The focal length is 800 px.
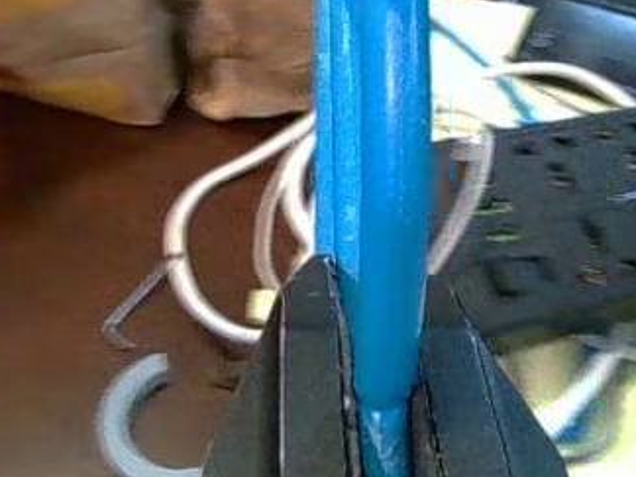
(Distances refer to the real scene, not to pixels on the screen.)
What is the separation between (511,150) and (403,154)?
29.2 centimetres

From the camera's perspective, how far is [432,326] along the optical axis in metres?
0.087

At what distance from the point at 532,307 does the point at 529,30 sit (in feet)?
0.898

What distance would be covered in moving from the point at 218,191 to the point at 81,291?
94 mm

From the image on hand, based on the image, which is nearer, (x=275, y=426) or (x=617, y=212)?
(x=275, y=426)

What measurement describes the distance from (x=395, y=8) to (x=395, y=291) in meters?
0.026

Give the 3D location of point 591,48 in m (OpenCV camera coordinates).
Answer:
(0.175, -0.122, 0.507)

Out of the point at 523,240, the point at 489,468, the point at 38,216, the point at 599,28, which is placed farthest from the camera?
the point at 599,28

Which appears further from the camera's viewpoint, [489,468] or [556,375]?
[556,375]

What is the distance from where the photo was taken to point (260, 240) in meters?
0.406

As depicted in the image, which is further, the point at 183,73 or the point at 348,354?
the point at 183,73

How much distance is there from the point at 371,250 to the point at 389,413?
16 mm

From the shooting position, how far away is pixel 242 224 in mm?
416

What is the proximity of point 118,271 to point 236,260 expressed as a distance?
0.190ft

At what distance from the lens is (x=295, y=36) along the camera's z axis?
0.437 meters

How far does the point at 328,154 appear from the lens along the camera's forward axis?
127 mm

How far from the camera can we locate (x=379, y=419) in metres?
0.079

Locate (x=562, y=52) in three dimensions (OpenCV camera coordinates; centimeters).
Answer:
(15.4, -11.8, 50.1)

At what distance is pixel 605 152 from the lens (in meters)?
0.360

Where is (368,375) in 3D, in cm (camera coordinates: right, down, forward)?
(0.5, 1.3, 7.8)

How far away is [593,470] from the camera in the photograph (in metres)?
0.308

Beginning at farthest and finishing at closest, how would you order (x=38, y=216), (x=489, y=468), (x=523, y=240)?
(x=38, y=216) > (x=523, y=240) > (x=489, y=468)

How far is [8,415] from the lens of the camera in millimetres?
335
